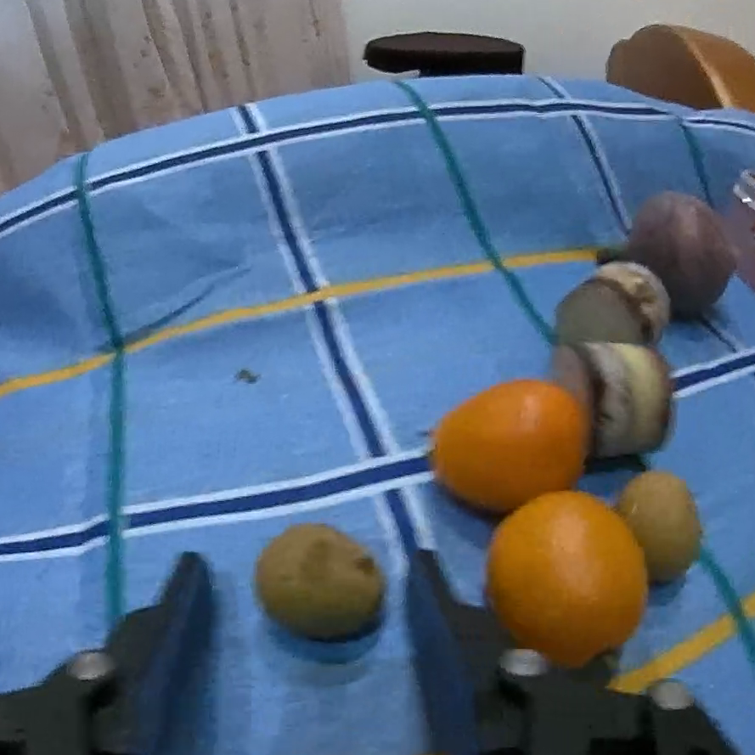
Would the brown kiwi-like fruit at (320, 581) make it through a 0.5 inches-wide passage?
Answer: no
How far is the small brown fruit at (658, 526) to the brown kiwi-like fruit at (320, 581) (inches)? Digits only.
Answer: 3.2
